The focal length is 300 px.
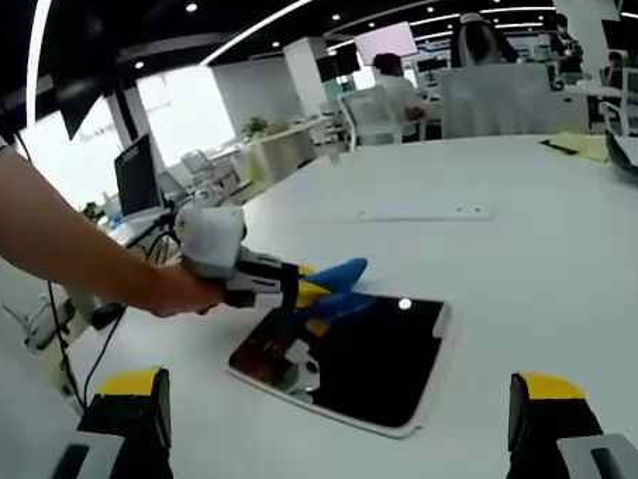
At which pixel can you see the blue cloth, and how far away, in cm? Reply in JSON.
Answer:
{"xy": [334, 275], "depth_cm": 36.8}

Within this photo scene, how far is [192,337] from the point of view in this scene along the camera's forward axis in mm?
402

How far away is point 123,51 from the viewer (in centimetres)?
277.4

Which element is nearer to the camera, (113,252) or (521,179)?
(113,252)

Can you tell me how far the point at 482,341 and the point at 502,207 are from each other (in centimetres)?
29.9

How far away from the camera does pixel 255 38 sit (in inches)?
184.57

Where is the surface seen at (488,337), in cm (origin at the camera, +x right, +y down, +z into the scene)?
(16.5, 9.6, 24.6)

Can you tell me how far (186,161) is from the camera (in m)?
3.809

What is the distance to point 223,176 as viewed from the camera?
4.105 meters

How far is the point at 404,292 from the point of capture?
13.85 inches

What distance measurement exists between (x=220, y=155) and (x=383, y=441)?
4.545 metres

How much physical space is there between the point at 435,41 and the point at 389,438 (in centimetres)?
708.9

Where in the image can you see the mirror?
[373,355]

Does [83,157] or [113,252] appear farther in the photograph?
[83,157]

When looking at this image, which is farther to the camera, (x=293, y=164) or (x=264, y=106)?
(x=264, y=106)

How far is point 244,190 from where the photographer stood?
4233 mm

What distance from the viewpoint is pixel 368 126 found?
2.254 metres

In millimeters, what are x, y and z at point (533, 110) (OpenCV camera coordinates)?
(775, -474, 797)

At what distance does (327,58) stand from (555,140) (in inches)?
141.18
